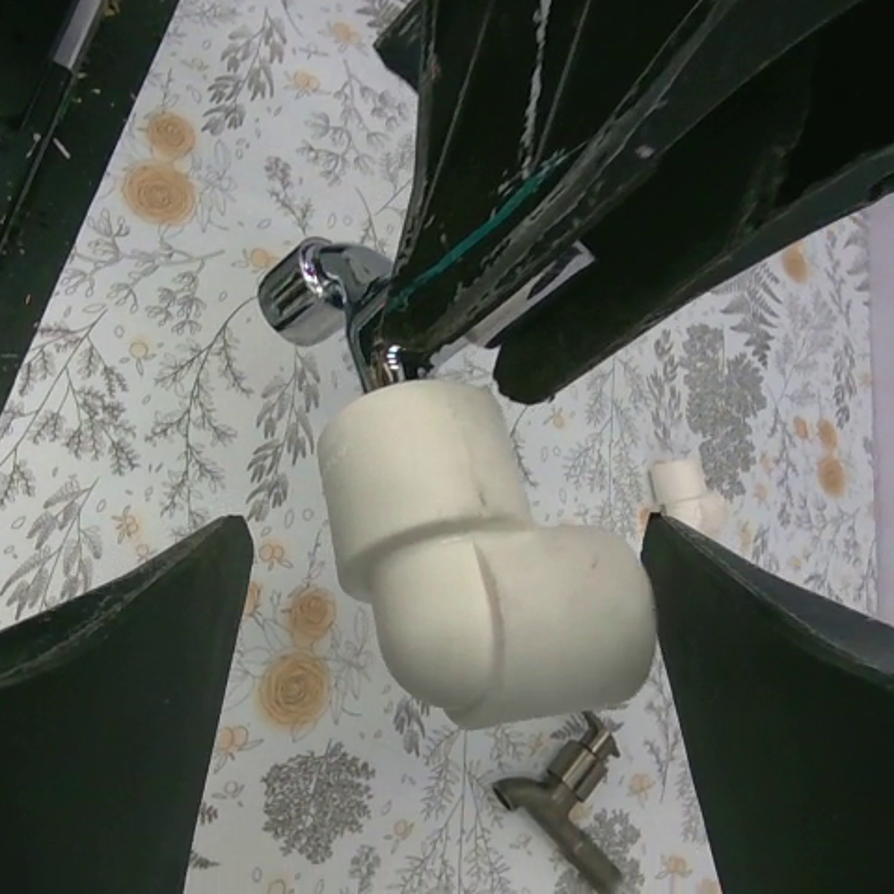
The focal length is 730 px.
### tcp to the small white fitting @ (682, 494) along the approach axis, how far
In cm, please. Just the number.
22.8

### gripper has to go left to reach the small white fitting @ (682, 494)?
No.

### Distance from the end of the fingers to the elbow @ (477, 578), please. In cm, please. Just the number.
3.5

